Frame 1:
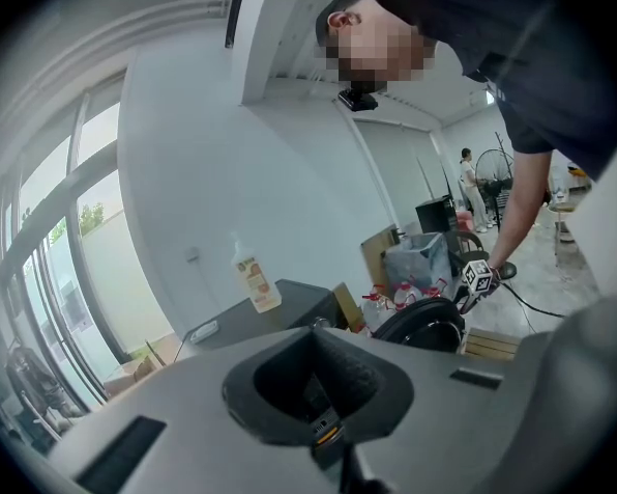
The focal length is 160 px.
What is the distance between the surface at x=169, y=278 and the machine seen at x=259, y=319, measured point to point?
0.9 m
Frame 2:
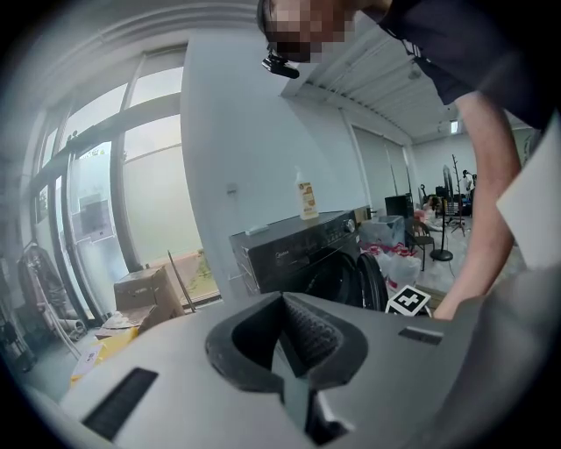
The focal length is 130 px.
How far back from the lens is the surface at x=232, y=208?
1.2 m
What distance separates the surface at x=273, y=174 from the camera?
1.3 m
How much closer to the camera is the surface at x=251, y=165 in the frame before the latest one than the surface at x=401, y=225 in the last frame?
0.3 m
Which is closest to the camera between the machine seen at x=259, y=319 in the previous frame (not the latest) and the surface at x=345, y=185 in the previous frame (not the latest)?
the machine seen at x=259, y=319 in the previous frame (not the latest)
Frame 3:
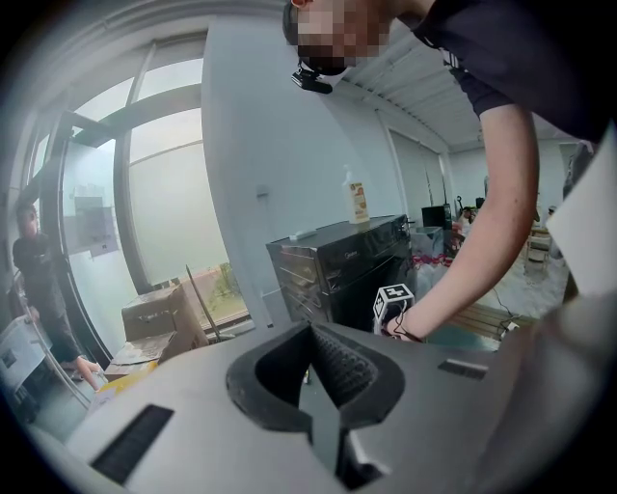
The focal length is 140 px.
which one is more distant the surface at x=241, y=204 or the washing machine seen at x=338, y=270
the surface at x=241, y=204
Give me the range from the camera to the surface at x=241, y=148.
1.0 m
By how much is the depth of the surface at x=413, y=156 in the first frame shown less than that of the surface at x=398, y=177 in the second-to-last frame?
0.4 m
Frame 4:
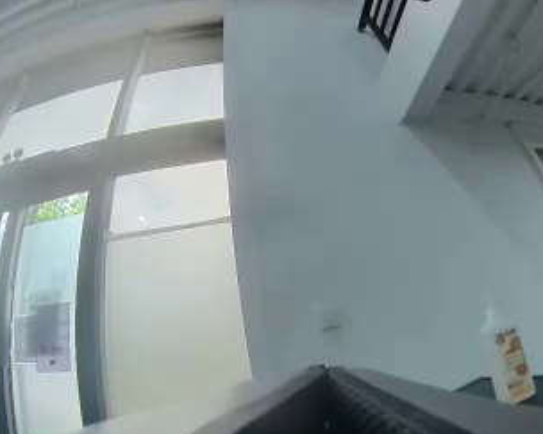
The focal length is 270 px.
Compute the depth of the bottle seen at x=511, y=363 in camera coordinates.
0.5 m
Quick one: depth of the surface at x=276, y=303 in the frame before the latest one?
1.0 m
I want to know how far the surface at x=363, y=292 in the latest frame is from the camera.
1.2 m
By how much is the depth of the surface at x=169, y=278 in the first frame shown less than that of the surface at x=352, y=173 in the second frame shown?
0.9 m
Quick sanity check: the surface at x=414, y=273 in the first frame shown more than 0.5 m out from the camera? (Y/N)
Y
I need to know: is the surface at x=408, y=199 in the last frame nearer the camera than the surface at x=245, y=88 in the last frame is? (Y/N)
Y
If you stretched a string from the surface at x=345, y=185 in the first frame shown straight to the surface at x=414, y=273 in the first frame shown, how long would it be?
1.1 m
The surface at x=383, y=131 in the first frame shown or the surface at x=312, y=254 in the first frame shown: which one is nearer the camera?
the surface at x=312, y=254 in the first frame shown
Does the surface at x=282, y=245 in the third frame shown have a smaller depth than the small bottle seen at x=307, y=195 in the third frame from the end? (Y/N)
Y
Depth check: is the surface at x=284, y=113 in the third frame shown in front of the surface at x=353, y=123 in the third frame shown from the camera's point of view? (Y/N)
Y
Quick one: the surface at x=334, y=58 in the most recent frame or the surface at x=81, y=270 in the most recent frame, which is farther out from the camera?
the surface at x=334, y=58 in the most recent frame
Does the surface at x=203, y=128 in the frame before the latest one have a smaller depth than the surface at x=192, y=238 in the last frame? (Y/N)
Y
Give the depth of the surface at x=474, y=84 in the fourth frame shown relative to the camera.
1.7 m
